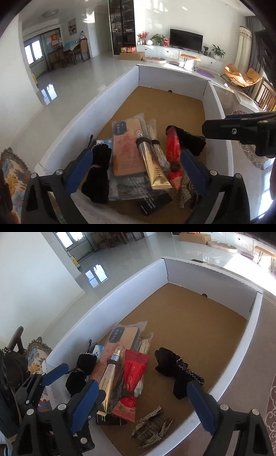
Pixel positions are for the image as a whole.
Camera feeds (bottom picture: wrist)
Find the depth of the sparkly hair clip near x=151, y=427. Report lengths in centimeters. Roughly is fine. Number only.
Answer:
20
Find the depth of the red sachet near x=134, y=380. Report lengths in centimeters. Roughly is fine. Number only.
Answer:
19
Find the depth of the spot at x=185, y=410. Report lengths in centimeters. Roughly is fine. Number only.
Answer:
20
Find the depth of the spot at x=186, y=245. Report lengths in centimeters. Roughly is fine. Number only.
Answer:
180
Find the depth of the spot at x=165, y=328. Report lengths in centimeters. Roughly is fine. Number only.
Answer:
31
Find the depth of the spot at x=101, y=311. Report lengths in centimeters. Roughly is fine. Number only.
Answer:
31
